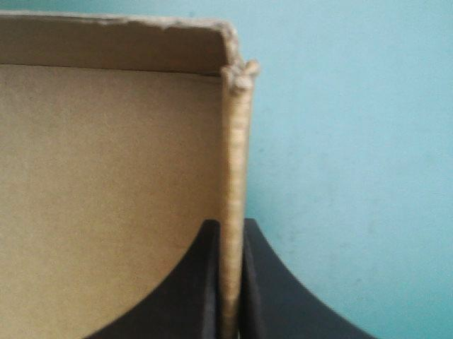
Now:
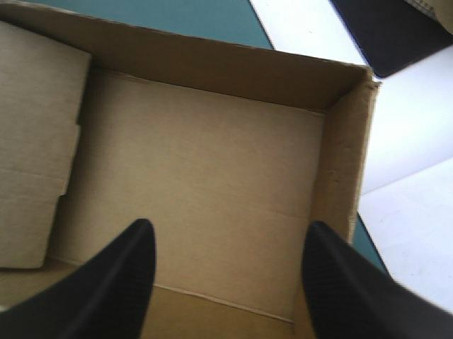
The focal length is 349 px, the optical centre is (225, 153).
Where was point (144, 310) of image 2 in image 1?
on the gripper
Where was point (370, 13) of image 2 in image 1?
out of view
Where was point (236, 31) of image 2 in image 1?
out of view
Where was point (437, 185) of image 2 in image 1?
out of view
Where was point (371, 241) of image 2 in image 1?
out of view
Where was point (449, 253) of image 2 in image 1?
out of view
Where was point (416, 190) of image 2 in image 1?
out of view
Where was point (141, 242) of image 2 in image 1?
on the gripper
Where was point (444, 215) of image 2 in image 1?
out of view
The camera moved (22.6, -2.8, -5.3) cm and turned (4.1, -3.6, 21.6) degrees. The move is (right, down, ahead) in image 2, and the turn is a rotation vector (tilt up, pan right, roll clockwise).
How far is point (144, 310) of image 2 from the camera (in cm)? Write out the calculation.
Same point in image 1: it moves with the camera, so can't triangulate
Depth ≈ 10.9 cm
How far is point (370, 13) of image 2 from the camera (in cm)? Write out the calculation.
Same point in image 1: out of view, so can't triangulate
Depth ≈ 32.2 cm
